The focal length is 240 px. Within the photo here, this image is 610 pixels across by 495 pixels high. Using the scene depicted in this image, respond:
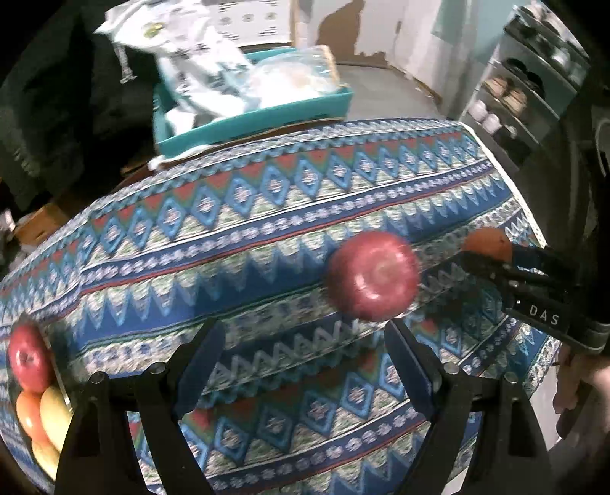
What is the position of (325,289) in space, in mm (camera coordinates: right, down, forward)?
(19, 29, 201)

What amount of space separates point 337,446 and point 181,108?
0.54 meters

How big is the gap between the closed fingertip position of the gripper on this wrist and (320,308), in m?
0.07

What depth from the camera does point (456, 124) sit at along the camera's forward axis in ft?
0.93

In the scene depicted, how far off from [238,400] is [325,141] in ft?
0.88

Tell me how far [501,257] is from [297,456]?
222mm

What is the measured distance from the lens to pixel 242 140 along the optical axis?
333mm

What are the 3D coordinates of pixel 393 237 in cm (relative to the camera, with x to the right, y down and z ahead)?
(6.5, -1.4, 16.0)

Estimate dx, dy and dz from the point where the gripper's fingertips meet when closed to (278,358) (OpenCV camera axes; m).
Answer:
(-0.020, 0.046, 0.042)

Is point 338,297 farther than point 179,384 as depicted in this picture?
Yes

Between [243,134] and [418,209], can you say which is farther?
[243,134]

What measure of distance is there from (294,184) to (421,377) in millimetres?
204

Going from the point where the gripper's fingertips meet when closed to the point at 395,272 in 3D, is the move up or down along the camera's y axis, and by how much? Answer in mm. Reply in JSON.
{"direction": "up", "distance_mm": 24}

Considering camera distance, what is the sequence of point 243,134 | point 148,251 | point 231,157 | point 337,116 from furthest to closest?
point 337,116, point 243,134, point 231,157, point 148,251

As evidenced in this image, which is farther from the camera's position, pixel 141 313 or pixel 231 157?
pixel 231 157

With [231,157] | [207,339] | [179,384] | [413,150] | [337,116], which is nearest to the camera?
[179,384]

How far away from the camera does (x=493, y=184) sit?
0.26 meters

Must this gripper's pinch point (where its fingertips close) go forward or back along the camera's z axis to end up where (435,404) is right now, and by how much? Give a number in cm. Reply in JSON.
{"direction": "back", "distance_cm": 7.5}

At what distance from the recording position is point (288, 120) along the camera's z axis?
343 millimetres

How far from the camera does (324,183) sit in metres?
0.24

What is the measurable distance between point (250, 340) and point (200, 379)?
3.79 inches

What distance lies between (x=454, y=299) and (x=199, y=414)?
0.26m

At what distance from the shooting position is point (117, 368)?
0.428ft

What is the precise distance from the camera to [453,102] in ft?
2.91

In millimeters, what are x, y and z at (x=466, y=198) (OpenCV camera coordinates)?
(222, -79, 254)

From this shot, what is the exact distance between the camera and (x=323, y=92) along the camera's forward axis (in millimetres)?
345

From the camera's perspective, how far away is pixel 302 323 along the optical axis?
18.6 cm
